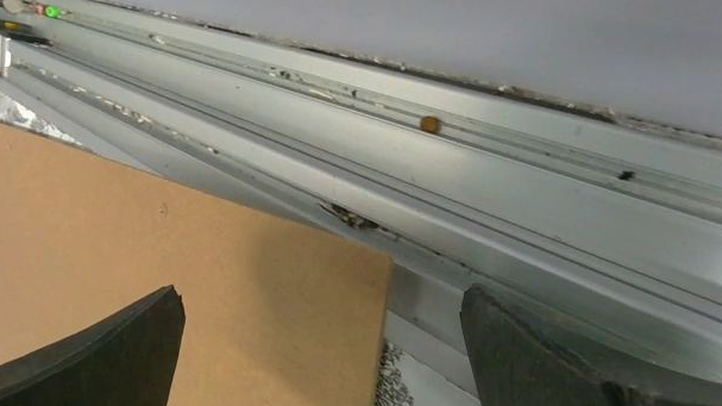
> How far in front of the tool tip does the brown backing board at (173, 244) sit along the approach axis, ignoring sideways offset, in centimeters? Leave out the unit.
5.0
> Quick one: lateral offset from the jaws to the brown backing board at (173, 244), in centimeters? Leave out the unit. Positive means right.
-6.5
